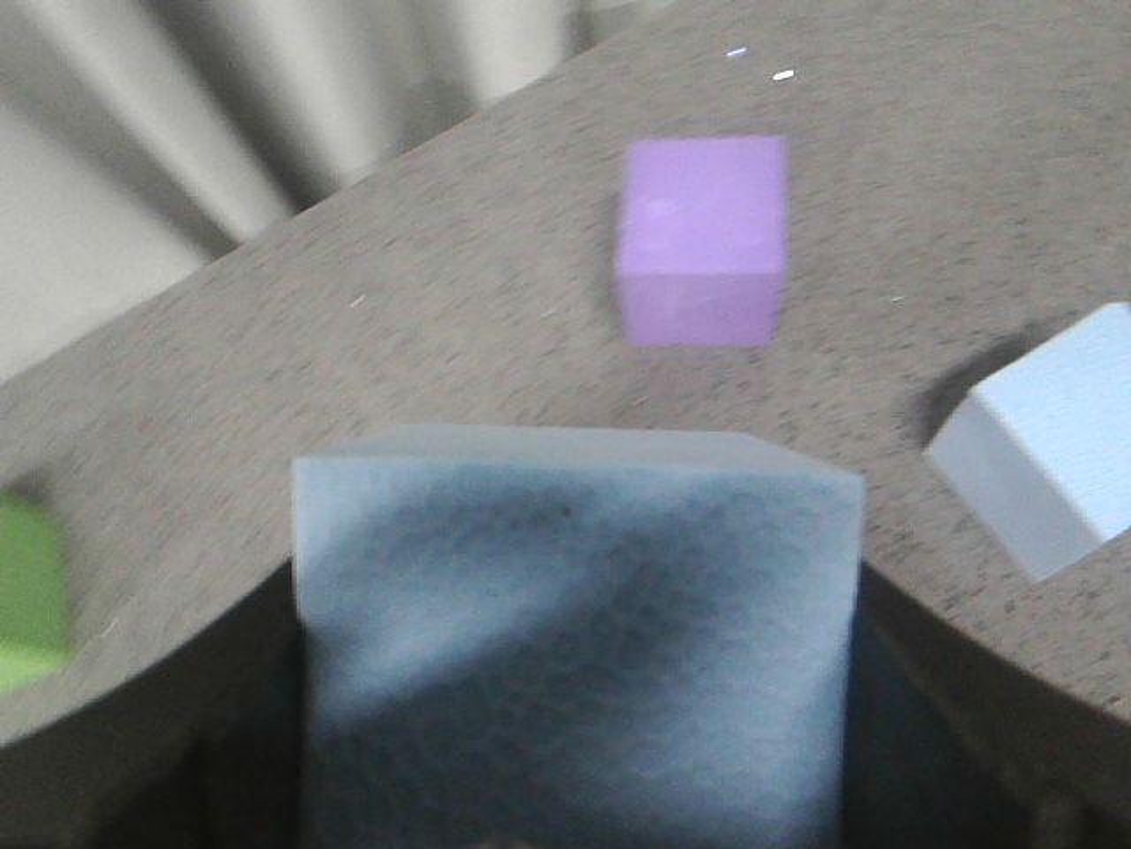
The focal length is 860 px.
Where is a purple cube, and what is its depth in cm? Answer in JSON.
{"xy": [704, 207], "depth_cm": 32.2}
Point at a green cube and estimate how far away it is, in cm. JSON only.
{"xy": [32, 584], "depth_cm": 33.6}
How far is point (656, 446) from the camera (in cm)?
10.7
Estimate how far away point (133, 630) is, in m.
0.345
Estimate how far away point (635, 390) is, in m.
0.360
